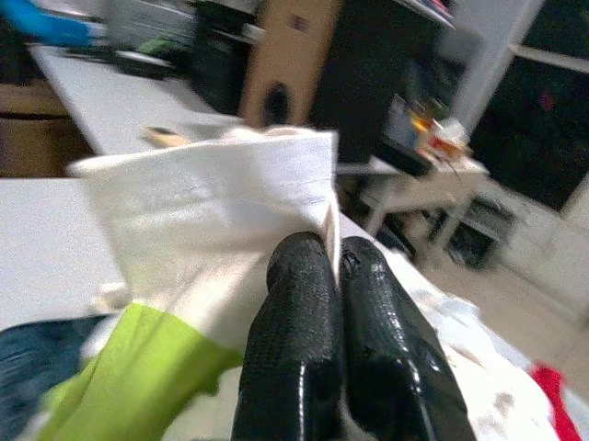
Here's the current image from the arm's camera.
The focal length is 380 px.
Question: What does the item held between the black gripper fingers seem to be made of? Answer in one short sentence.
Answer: It seems to be made of soft woven or knitted fabric.

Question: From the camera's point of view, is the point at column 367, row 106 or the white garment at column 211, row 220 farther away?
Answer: the point at column 367, row 106

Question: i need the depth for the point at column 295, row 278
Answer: about 68 mm

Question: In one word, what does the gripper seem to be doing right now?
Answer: Grasping

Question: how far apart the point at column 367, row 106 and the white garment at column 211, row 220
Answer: about 835 mm

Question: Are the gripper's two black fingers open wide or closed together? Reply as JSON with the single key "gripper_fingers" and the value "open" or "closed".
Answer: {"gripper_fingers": "closed"}

